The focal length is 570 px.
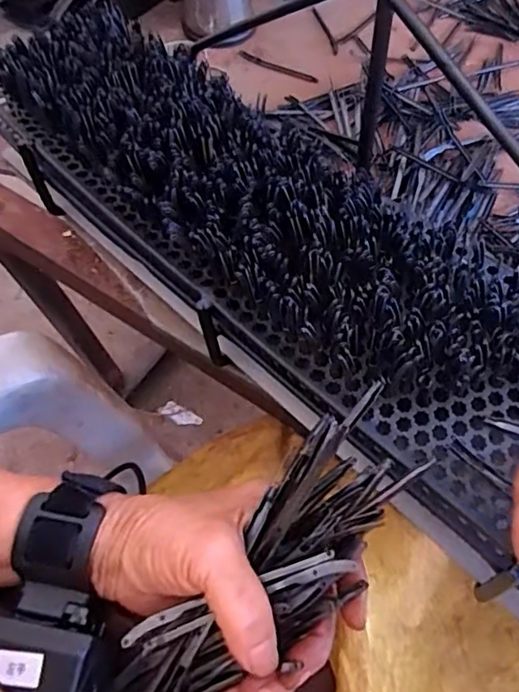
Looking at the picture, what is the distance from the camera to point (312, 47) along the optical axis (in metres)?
0.603

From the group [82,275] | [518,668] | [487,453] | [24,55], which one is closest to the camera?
[487,453]

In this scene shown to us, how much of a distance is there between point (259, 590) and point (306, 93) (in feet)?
1.587

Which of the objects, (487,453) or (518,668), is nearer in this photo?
(487,453)

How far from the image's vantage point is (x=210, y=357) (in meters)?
0.437

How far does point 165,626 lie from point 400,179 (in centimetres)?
37.8

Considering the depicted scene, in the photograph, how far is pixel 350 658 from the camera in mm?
354

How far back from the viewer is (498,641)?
388 millimetres

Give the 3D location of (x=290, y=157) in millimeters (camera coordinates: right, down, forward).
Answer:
(23, -128, 363)

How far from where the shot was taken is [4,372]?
366mm

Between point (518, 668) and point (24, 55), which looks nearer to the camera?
point (518, 668)

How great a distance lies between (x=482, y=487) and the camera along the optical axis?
283 millimetres

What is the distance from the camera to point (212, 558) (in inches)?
10.22

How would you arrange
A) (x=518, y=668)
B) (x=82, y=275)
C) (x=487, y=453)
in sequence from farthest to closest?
(x=82, y=275), (x=518, y=668), (x=487, y=453)

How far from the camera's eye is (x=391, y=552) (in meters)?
0.415

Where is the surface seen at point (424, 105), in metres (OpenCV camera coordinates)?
(0.172, -0.251, 0.537)

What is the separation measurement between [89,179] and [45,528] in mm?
243

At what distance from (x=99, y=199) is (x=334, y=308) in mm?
204

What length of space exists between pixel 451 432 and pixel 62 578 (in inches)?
7.77

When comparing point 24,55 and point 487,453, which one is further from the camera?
point 24,55

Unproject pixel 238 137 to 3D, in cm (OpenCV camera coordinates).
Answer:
(-1.2, -14.4, 37.3)

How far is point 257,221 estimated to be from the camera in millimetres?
334

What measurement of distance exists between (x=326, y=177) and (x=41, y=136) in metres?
0.230
